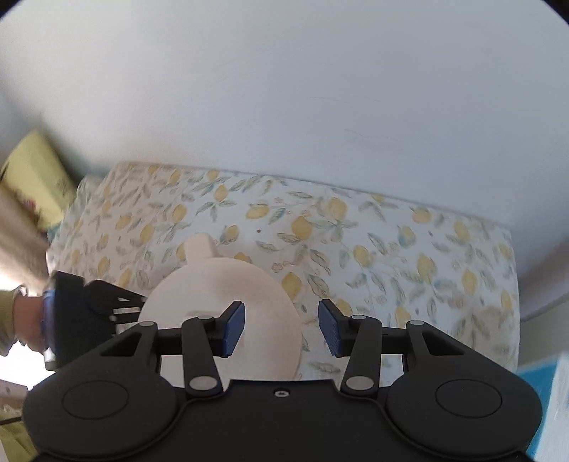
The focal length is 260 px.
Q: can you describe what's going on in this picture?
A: a black gripper with two fingers reaches in from the bottom, over a pale surface with a yellow and grey leafy print. a smooth white rounded thing with a small knob-like end lies on it, and a plain pale wall is behind. there's a bit of a person's hand at the left edge next to a black device, and something blue in the lower right corner.
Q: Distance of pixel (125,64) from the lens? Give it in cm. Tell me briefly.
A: Around 34.5cm.
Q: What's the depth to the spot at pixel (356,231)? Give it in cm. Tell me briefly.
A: That's 44.7cm.
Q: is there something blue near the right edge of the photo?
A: yes, there's a blue thing in the lower right corner.
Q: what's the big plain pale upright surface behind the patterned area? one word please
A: wall
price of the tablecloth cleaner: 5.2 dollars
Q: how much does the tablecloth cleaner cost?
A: 5.2 dollars
